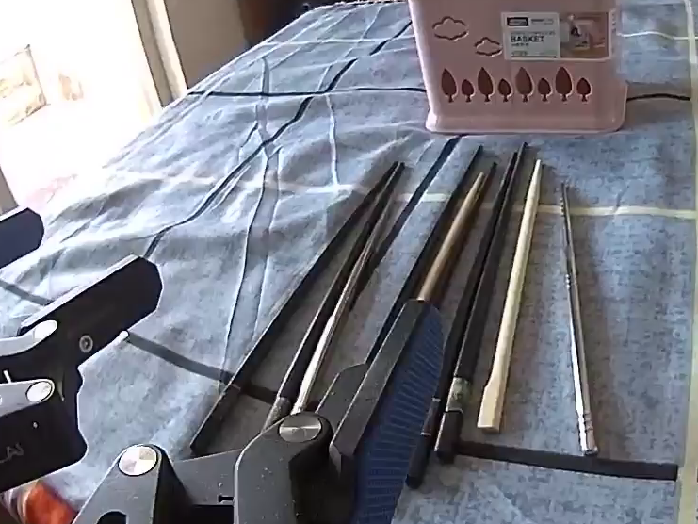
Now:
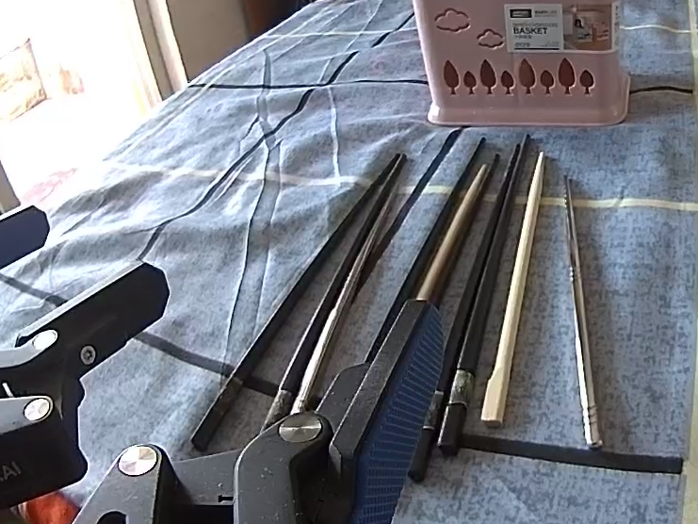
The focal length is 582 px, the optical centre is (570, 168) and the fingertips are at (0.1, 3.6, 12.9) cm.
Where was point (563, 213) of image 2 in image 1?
[560, 220]
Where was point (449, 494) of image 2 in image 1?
[446, 499]
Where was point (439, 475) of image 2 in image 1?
[436, 481]
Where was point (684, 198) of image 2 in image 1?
[681, 204]
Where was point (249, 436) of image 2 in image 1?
[248, 438]
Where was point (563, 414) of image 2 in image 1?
[559, 420]
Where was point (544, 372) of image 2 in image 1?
[541, 378]
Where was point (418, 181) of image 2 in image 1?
[416, 188]
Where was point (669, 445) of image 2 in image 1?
[665, 451]
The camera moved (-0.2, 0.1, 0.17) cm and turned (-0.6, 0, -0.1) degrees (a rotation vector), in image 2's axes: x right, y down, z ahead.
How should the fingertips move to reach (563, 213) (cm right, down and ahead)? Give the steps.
In image 1: (560, 220)
Lens distortion: small
Corrected for the turn = (560, 220) rotated by (0.6, 0, 0.1) degrees = (560, 214)
Shift in x = 560 - 563 = -3 px, too small to triangulate
Depth ~ 31.9 cm
Right of the camera = (x - centre x) * depth / focal length = (563 - 570) * 31.9 / 582 = -0.4 cm
Down from the camera = (y - centre y) * depth / focal length = (213 - 168) * 31.9 / 582 = 2.5 cm
Offset = (right, down, depth) - fingertips = (-0.4, 2.5, 31.9) - (0.1, 3.6, 12.9) = (-0.5, -1.1, 19.0) cm
If I closed now, would that point be between the fingertips? no
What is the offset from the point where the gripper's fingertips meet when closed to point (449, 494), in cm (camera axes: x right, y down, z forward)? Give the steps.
In image 1: (446, 499)
Lens distortion: too large to triangulate
Depth ~ 17.9 cm
Right of the camera ~ -4.3 cm
Down from the camera ~ 11.5 cm
Offset = (right, down, depth) - fingertips = (-4.3, 11.5, 17.9) - (0.1, 3.6, 12.9) = (-4.4, 7.9, 5.0) cm
If I closed now, would that point be between the fingertips? no
